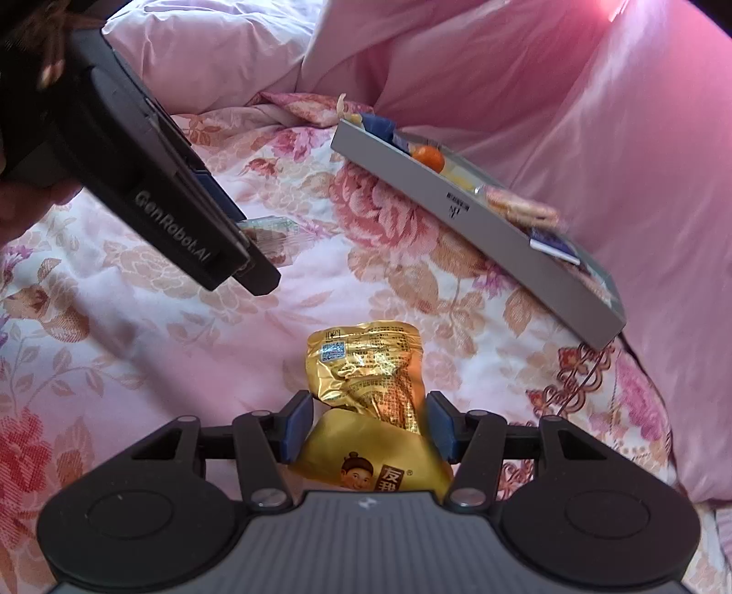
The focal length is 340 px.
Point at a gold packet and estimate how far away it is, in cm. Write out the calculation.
Location: (364, 368)
Edge pixels: (308, 377), (421, 377)
Span in the image = 421 - 308 = 113 px
Actual span ≈ 4.9 cm
Depth = focal length * actual span / span in the image = 340 * 4.9 / 113 = 14.7 cm
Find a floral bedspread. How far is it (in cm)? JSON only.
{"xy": [113, 343], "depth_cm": 13.8}
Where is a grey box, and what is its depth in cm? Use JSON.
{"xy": [595, 320], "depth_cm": 23.6}
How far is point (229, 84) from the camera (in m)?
0.363
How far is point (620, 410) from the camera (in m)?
0.230
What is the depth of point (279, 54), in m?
0.369
